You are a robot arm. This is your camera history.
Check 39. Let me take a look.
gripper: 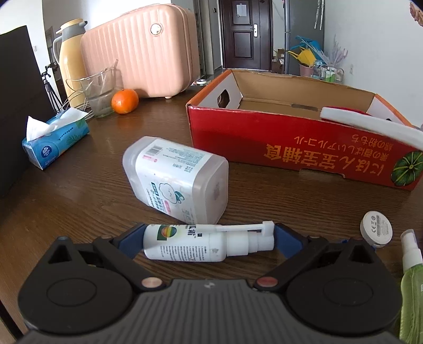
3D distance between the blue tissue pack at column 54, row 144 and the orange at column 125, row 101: 0.180 meters
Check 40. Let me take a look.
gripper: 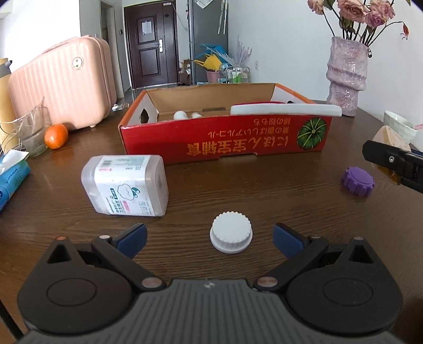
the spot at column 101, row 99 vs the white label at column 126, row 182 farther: the spot at column 101, row 99
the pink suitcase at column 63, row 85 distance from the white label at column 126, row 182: 0.389 meters
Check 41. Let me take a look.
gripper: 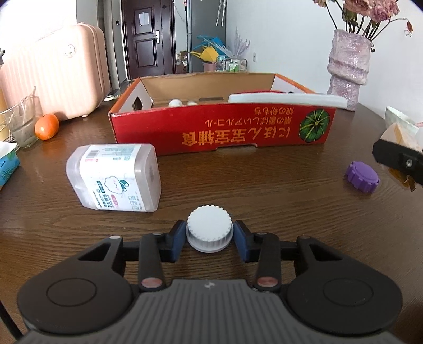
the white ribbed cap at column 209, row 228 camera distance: 0.142 meters
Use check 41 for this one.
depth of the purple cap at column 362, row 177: 0.207 meters
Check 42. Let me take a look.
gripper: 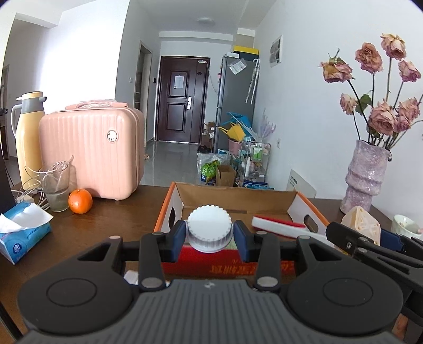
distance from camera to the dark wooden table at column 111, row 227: 0.380 meters
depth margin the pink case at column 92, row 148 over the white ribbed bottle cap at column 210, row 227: 0.273 meters
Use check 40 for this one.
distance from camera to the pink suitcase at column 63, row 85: 0.335 meters
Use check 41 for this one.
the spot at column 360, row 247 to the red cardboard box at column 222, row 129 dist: 0.216 meters
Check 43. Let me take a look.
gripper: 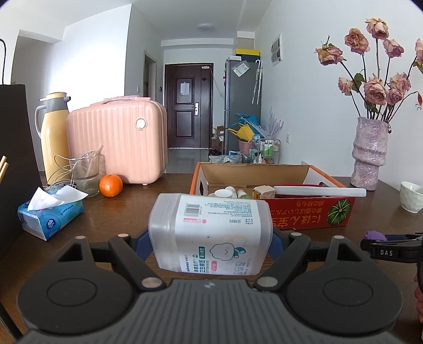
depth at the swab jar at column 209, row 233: 0.114 meters
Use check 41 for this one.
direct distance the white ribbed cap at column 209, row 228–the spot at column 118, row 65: 4.398 meters
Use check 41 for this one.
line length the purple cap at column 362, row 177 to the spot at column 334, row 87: 0.411 meters
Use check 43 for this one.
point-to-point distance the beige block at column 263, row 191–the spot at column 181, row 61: 4.724 meters
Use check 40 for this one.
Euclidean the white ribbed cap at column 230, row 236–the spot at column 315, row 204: 0.121 meters
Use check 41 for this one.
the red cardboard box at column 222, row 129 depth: 0.250 meters
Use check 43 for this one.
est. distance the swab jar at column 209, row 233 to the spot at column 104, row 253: 0.061 meters
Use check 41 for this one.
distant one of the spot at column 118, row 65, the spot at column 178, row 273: the spot at column 118, row 65
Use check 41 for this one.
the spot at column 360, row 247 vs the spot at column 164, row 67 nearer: the spot at column 360, row 247
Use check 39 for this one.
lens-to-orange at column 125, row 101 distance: 0.382 meters
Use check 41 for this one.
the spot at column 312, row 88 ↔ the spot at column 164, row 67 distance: 4.048 meters
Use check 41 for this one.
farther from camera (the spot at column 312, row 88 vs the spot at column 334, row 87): the spot at column 312, row 88
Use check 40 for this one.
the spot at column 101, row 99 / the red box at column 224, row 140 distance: 0.336 meters
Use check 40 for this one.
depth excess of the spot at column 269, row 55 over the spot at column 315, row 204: 1.136 meters
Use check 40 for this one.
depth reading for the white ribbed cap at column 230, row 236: 0.171 meters
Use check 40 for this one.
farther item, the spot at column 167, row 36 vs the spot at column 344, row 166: the spot at column 167, row 36
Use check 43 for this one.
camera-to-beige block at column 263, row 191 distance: 0.422 meters
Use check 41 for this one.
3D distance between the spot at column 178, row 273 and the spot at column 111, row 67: 4.092 meters
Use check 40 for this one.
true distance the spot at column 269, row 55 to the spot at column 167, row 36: 3.398 meters
